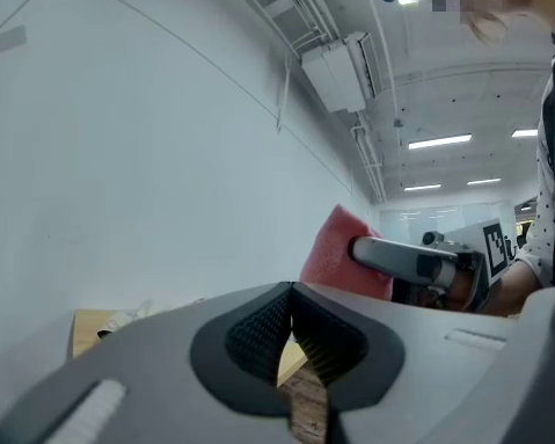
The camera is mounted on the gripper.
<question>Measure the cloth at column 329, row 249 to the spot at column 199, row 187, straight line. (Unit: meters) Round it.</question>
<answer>0.8</answer>
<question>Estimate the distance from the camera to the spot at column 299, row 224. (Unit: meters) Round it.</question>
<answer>1.6</answer>
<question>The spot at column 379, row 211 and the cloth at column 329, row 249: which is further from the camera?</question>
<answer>spot at column 379, row 211</answer>
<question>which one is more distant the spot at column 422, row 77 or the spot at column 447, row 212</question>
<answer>spot at column 447, row 212</answer>
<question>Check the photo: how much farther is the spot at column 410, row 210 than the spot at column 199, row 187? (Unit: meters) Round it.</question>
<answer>4.1</answer>
